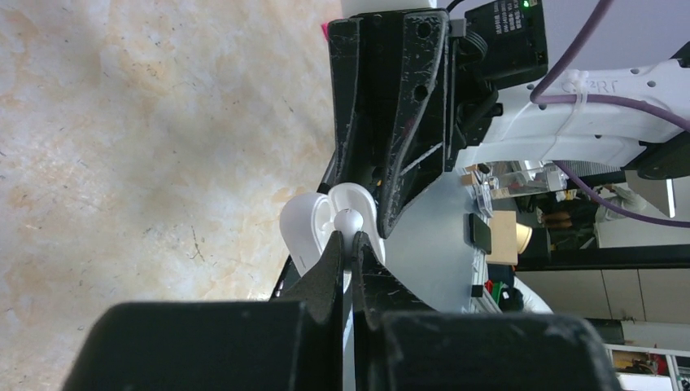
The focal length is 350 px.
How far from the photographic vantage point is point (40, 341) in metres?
0.212

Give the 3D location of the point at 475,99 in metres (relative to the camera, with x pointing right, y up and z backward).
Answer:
(0.113, 0.086, -0.317)

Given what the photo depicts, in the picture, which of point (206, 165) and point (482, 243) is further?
point (482, 243)

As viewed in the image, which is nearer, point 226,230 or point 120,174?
point 120,174

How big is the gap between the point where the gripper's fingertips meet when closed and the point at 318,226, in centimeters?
2.6

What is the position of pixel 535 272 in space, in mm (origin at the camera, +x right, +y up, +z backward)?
(2171, -902, -4101)

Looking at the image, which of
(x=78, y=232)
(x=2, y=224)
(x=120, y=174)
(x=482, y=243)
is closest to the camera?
(x=2, y=224)

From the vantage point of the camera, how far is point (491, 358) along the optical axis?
31 millimetres

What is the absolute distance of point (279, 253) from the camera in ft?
1.223

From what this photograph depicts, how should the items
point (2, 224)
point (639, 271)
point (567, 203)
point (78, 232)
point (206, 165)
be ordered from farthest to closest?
point (567, 203) > point (639, 271) > point (206, 165) > point (78, 232) > point (2, 224)

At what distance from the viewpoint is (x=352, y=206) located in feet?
0.594

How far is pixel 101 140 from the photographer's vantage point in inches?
9.94

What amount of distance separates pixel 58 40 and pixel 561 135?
0.433m

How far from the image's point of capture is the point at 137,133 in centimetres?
27.3

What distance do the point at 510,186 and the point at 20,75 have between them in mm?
1038

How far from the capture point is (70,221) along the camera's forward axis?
0.758 ft

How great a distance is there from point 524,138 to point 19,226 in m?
0.415

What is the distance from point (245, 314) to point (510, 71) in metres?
0.293

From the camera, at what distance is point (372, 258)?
113 millimetres

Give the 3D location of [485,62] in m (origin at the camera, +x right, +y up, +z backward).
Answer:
(0.105, 0.104, -0.273)

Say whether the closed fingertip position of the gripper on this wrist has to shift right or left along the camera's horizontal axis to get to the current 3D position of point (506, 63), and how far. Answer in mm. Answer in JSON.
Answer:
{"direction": "right", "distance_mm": 120}

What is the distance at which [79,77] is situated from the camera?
0.810ft

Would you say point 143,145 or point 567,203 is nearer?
point 143,145

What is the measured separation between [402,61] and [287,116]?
227mm

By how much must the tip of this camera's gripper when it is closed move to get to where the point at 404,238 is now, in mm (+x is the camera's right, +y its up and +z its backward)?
(90, -52, -436)

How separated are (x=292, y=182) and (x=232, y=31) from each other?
0.558 feet

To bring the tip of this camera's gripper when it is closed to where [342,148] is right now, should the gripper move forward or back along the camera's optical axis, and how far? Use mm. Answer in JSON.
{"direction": "forward", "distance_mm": 53}
